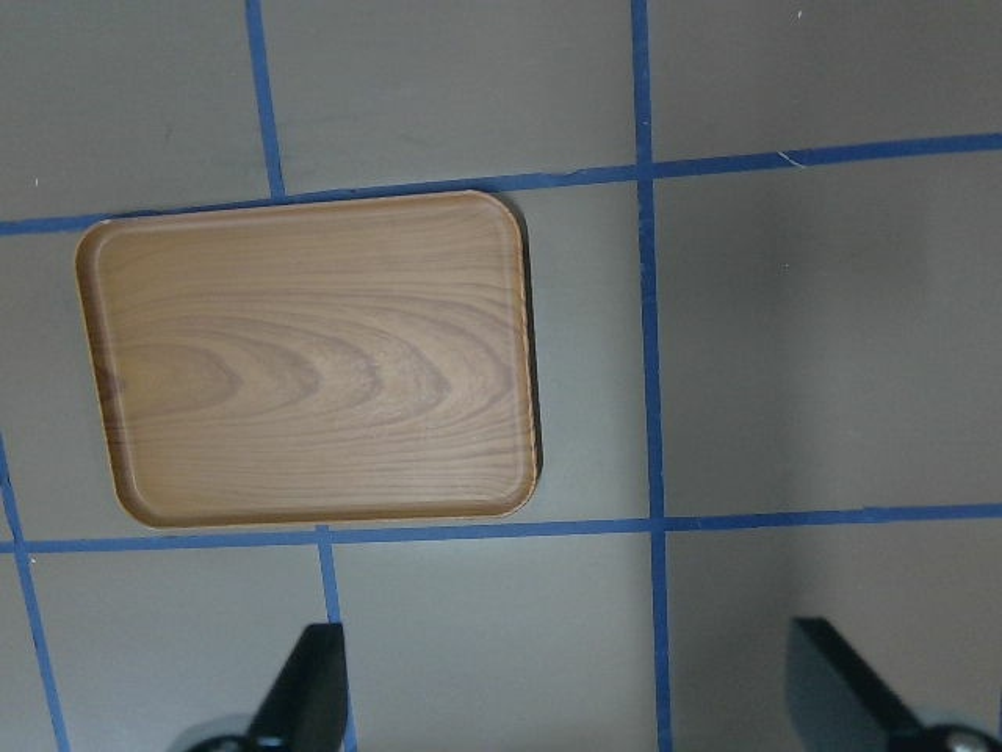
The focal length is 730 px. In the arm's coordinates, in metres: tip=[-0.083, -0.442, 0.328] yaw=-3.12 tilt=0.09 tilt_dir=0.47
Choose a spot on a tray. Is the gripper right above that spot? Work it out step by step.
Tray: at (315, 361)
Where the gripper would land: (568, 384)
Gap right in the image ≈ -0.177 m
Gap up in the image ≈ 0.019 m
Image right, in the arm's axes = (cos(yaw), sin(yaw)) = (cos(-3.12), sin(-3.12)) = (-1.000, -0.022)
Image up, in the arm's axes = (-sin(yaw), cos(yaw)) = (0.022, -1.000)
Move = gap right × image right + gap up × image up = -0.177 × (-1.000, -0.022) + 0.019 × (0.022, -1.000) = (0.177, -0.015) m
New position = tip + move = (-0.083, -0.442) + (0.177, -0.015) = (0.094, -0.457) m
Distance to move = √(0.177² + (-0.015)²) = 0.178 m
Lined up (within 0.02 m)? 0.178 ≥ 0.02, so no
